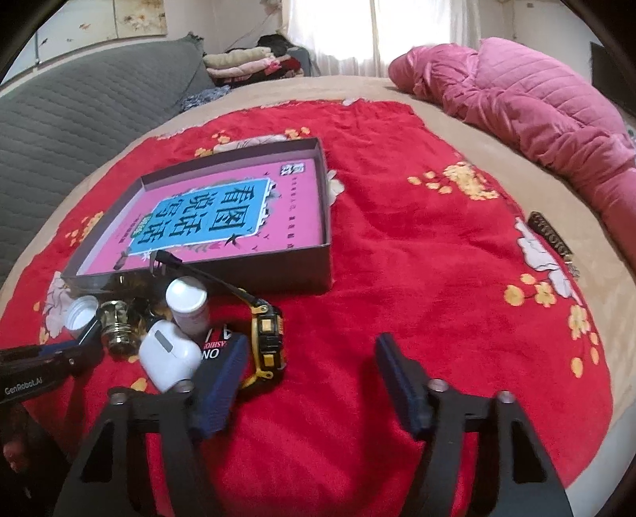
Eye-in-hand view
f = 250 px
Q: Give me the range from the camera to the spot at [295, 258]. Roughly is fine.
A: about 15 cm
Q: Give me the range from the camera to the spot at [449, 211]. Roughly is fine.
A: about 22 cm
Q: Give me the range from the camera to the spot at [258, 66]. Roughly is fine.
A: about 129 cm
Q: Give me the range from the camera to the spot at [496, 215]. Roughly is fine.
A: about 21 cm
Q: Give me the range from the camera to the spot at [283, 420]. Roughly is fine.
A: about 12 cm
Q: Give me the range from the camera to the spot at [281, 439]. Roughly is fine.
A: about 11 cm
